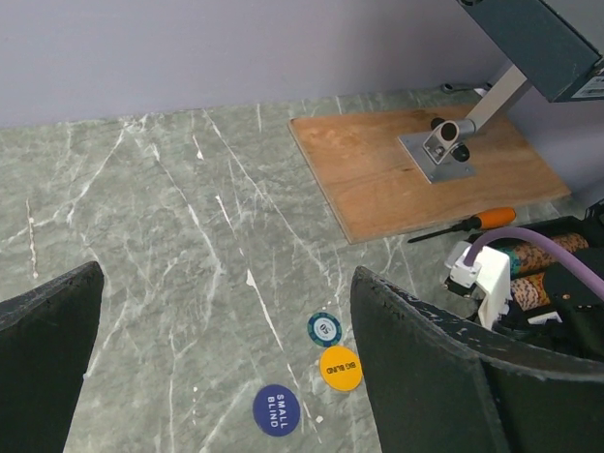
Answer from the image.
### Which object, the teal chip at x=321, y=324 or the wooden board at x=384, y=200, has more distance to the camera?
wooden board

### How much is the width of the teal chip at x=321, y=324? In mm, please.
40

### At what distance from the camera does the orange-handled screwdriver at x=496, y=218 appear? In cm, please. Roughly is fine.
60

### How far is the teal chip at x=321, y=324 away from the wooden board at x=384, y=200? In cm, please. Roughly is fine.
22

